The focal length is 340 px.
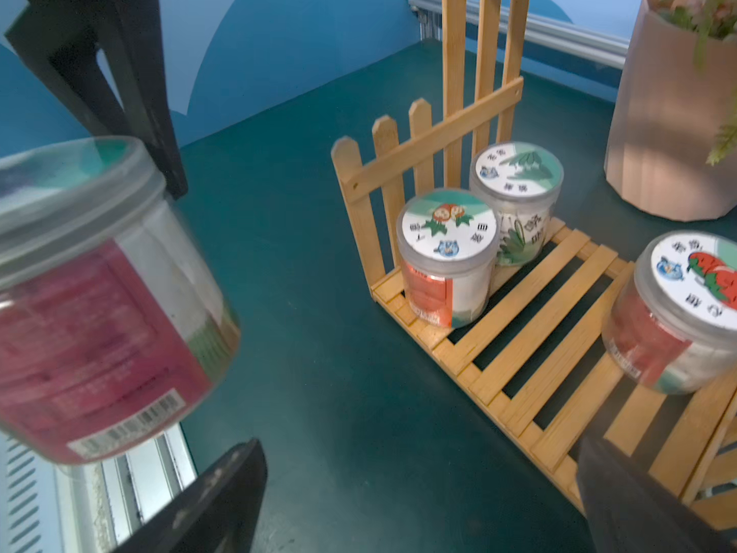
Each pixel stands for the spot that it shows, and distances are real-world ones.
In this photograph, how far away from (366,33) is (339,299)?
1.966 ft

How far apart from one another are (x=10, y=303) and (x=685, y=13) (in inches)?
19.03

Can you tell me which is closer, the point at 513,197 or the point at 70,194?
the point at 70,194

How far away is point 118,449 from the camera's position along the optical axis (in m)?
0.17

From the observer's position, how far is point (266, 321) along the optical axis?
0.38 meters

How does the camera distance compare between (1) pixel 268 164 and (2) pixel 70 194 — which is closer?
(2) pixel 70 194

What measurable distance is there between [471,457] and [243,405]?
0.20m

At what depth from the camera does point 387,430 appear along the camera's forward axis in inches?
11.43

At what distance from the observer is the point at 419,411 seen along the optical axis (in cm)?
29.4

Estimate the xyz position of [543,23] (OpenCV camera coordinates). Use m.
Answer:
(0.305, -0.407, 0.547)

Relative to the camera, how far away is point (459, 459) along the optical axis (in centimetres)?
26.6

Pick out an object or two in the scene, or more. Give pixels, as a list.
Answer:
- jar (65, 311)

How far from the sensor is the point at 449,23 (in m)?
0.25

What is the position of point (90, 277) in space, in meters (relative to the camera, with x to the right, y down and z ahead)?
(-0.086, 0.000, 0.122)

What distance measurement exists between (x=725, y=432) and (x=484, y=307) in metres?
0.20

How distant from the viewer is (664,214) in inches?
13.73

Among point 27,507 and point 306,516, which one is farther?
point 27,507

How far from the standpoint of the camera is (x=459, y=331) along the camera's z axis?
32.2 centimetres
